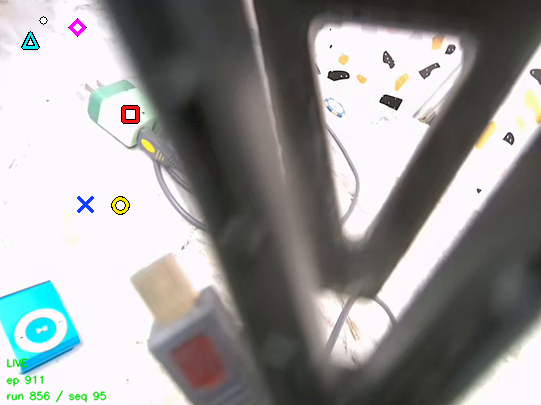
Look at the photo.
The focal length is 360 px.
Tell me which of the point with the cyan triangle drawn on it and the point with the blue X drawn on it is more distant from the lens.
My answer is the point with the cyan triangle drawn on it.
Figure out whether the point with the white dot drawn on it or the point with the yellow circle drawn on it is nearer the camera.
The point with the yellow circle drawn on it is nearer the lens.
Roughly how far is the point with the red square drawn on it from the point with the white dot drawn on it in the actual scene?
Approximately 0.149 m.
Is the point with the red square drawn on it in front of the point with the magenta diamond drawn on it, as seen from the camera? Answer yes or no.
yes
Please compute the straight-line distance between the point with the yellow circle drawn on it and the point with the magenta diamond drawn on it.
Approximately 0.211 m.
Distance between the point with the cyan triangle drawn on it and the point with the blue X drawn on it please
My estimate is 0.174 m.
